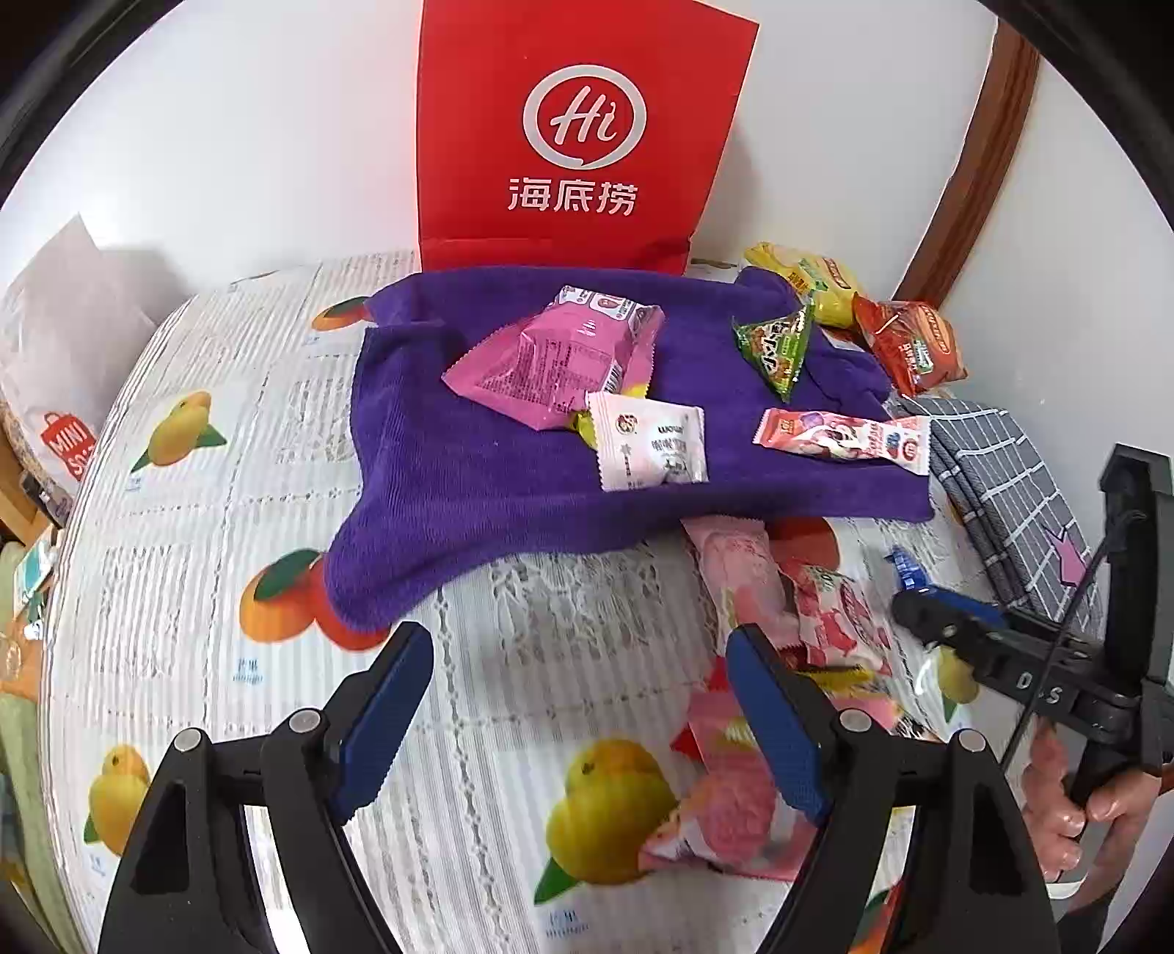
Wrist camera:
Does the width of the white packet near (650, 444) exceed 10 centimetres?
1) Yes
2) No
2) No
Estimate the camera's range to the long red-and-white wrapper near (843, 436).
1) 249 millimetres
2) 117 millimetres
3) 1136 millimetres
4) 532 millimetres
1) 249 millimetres
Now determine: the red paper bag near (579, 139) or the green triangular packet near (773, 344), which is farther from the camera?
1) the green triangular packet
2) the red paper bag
1) the green triangular packet
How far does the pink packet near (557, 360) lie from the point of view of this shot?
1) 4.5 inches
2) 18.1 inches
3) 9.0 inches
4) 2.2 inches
3) 9.0 inches
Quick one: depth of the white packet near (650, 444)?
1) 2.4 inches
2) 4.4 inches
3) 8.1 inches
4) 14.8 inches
3) 8.1 inches
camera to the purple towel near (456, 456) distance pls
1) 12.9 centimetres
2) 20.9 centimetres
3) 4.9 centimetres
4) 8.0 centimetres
2) 20.9 centimetres
